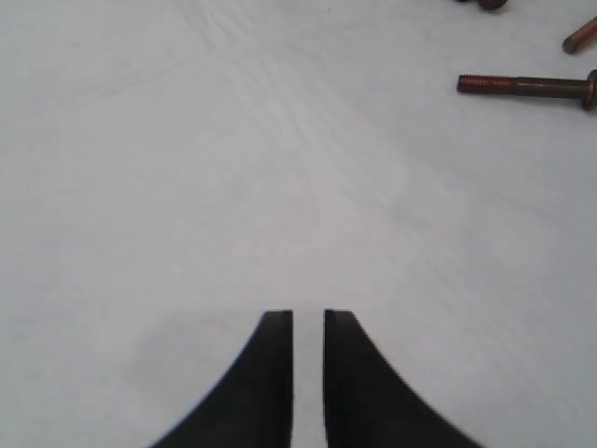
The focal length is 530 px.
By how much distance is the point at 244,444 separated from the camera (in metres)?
0.069

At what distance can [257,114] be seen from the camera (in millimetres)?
270

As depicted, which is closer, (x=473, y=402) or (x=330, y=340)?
(x=330, y=340)

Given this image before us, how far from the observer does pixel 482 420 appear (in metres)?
0.183

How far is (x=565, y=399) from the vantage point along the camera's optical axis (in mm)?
187

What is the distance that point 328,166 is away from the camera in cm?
24.9

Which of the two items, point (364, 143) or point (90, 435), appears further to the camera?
point (364, 143)

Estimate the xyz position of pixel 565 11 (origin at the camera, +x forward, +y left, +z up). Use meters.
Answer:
(0.316, -0.160, 0.127)

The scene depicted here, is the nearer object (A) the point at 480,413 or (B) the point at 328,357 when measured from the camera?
(B) the point at 328,357

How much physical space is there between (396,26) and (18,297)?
242 millimetres

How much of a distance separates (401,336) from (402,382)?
0.386 feet

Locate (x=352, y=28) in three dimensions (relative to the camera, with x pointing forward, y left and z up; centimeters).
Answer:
(30.9, -3.2, 11.5)

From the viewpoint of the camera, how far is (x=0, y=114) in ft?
0.892

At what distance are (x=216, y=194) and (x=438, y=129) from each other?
0.372 feet

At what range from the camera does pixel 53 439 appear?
182 mm

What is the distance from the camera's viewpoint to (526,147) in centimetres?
25.5

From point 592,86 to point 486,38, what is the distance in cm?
6.7
